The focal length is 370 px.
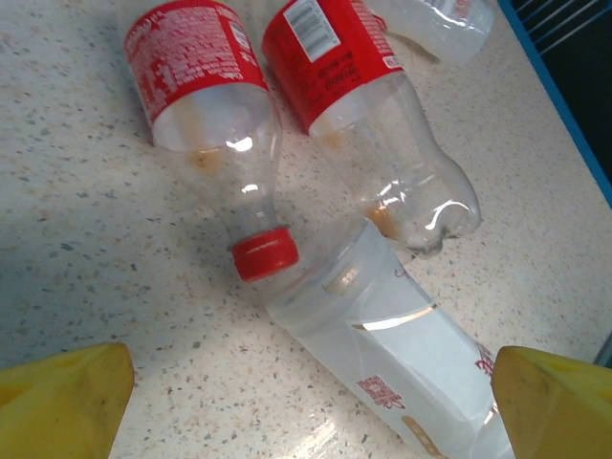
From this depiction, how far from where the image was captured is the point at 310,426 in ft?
0.642

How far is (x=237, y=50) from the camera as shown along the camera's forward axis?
6.72 inches

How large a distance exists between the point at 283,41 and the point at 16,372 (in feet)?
0.673

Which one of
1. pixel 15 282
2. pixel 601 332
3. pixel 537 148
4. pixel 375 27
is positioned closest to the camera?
pixel 15 282

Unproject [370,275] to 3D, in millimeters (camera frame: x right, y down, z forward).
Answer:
(28, 20, 162)

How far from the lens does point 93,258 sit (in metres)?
0.170

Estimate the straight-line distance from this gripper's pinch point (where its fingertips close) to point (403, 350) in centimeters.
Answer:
8.5

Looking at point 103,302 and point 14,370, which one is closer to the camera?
point 14,370

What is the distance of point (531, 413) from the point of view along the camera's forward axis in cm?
7.7

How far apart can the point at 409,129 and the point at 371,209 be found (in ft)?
0.185

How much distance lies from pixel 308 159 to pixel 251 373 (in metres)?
0.140

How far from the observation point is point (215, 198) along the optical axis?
18.0 cm

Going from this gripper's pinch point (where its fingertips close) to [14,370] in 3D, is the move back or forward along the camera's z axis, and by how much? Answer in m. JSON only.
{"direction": "back", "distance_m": 0.017}

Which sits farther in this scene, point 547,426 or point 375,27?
point 375,27

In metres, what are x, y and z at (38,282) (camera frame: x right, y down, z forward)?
(-0.114, 0.023, 0.157)

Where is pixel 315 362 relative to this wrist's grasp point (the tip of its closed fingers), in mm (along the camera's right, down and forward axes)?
(4, 41, 116)

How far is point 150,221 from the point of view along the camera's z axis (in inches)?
7.39

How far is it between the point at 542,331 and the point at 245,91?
322mm

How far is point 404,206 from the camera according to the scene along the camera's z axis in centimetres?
22.6

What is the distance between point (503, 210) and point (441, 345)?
232mm

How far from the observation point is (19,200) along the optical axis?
16.3cm

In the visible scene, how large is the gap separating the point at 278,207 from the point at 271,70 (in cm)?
10.3

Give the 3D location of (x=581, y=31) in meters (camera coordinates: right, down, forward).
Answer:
(0.377, -0.270, 0.504)

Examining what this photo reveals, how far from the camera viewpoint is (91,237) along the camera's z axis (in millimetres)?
172

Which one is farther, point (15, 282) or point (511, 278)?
point (511, 278)

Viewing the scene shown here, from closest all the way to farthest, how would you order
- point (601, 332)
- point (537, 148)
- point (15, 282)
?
point (15, 282) → point (601, 332) → point (537, 148)

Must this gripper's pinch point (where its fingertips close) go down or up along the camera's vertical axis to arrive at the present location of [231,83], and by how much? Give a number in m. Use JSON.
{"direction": "up", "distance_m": 0.098}
